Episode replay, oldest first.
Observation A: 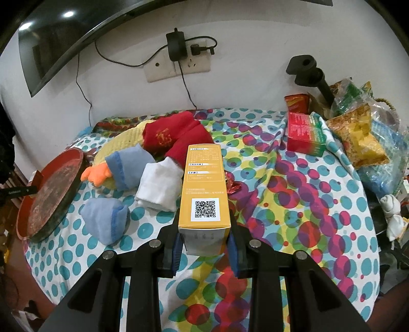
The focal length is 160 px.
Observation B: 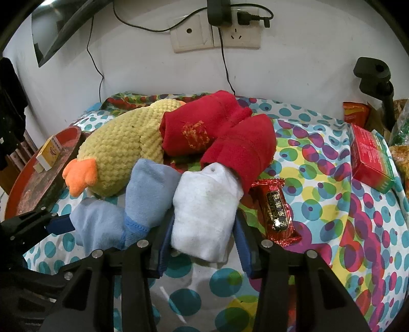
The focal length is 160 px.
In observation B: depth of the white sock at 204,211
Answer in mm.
93 millimeters
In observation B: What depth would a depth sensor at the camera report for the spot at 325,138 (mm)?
187 millimeters
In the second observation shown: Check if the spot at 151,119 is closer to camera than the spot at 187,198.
No
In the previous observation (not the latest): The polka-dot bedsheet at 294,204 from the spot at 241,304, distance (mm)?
139 millimeters
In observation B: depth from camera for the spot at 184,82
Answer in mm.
300 millimeters
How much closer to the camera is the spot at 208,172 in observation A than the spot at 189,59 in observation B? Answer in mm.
144 millimeters
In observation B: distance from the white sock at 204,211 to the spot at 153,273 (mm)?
47 millimeters
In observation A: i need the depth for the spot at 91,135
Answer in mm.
433 millimeters
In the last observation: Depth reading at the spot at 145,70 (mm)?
296 millimeters
